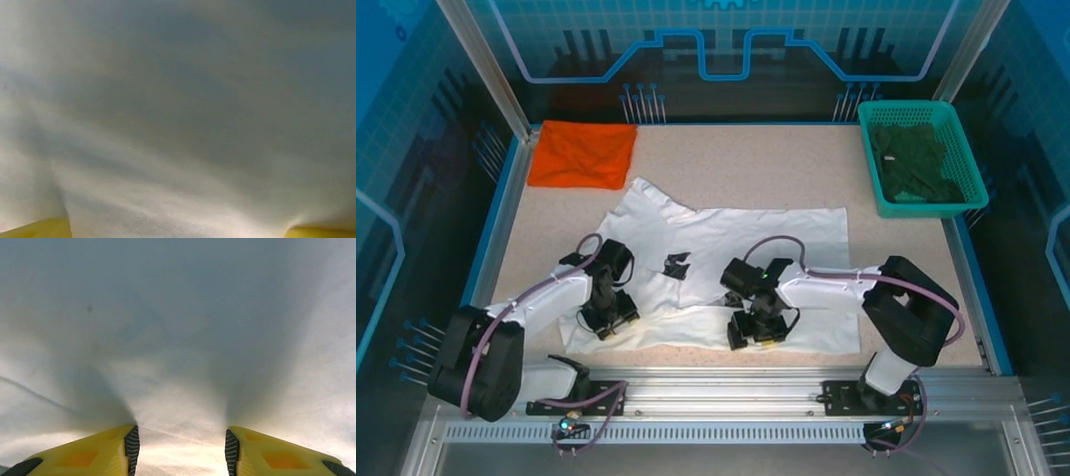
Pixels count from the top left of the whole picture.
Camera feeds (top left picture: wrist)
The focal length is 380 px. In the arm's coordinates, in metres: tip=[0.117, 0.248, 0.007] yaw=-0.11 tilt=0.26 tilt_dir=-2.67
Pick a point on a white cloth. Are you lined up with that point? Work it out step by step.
White cloth: at (186, 36)
Where the gripper would land: (184, 232)
Offset right in the picture ≈ 0.001 m
Offset up in the picture ≈ 0.054 m
Picture right, in the arm's axes = (cos(yaw), sin(yaw)) = (cos(-0.11), sin(-0.11)) = (0.994, -0.110)
Picture up, in the arm's axes = (-sin(yaw), cos(yaw)) = (0.110, 0.994)
Move = offset right × picture right + offset up × picture up = 0.001 × (0.994, -0.110) + 0.054 × (0.110, 0.994) = (0.007, 0.054) m
New position = tip + move = (0.117, 0.248) + (0.007, 0.054) = (0.124, 0.302) m
Distance to move = √(0.007² + 0.054²) = 0.054 m
Lined up (within 0.02 m)? 0.054 ≥ 0.02, so no
